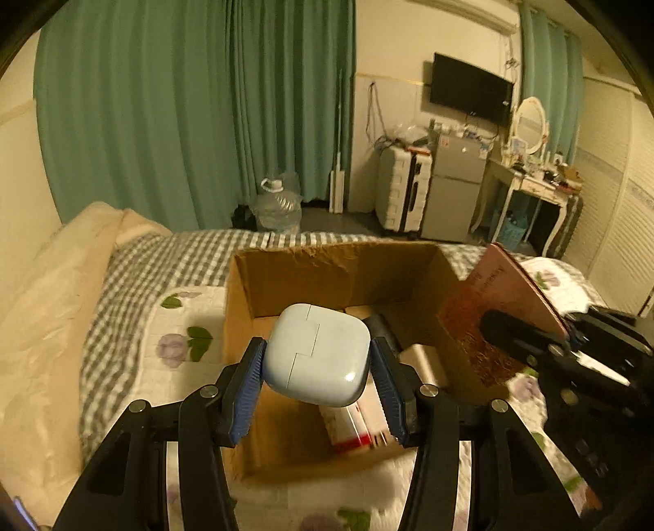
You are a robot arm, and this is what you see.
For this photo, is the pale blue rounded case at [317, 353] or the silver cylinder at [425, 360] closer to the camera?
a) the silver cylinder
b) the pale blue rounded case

b)

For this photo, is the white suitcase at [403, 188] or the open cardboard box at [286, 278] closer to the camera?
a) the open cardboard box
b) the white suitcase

a)

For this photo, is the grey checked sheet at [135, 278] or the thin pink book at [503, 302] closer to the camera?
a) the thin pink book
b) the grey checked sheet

a)

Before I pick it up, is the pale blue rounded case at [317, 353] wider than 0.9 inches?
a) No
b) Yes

b)

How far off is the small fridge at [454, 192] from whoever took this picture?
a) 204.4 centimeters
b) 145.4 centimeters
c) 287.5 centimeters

b)

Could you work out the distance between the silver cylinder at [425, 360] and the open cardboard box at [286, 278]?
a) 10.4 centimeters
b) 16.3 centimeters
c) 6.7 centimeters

b)

